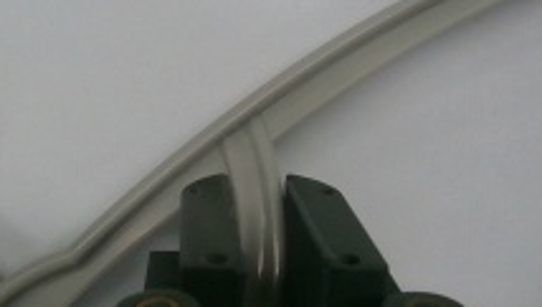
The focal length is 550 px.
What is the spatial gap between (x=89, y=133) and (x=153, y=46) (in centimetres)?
2.4

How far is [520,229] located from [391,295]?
6.2cm

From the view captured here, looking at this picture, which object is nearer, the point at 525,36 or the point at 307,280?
the point at 307,280

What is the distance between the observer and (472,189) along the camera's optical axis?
0.124 metres

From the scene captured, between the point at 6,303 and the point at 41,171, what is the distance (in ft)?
0.110

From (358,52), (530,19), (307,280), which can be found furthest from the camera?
(530,19)

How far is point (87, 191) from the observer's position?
105mm

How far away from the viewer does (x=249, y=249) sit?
89 millimetres

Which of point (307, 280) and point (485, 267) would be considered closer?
point (307, 280)

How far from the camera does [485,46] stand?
13.1 cm

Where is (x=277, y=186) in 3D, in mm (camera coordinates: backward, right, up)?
(-91, 1, -6)

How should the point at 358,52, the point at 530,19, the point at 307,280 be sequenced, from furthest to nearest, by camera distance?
1. the point at 530,19
2. the point at 358,52
3. the point at 307,280

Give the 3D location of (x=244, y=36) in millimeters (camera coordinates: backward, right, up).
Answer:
(-124, -6, 26)

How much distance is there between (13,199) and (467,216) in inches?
3.73

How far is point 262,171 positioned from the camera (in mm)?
90

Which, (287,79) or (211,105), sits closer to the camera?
(287,79)

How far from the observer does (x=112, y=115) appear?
0.116 metres

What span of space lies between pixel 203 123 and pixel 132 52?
0.87 inches

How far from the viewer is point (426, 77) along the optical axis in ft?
0.418

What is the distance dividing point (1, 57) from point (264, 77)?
0.057 m

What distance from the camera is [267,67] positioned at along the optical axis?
0.123 meters

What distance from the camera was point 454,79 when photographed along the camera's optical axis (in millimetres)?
129

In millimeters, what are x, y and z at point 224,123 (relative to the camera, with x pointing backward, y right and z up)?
(-92, -8, 5)
